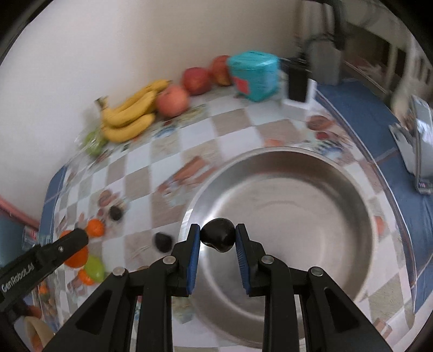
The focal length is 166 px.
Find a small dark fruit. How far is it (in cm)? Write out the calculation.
Pixel: (218, 235)
Opposite edges: (212, 248), (226, 218)
Size in pixels = √((226 − 212)² + (248 − 218)²) = 33 px
Real size ≈ 2.4 cm
Depth = focal length × real size ÷ size in pixels = 166 × 2.4 ÷ 33 = 12.1 cm
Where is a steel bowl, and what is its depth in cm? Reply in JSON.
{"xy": [324, 189], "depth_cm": 18.1}
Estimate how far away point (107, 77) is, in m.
0.322
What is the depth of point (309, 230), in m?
0.174
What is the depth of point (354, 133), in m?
0.204
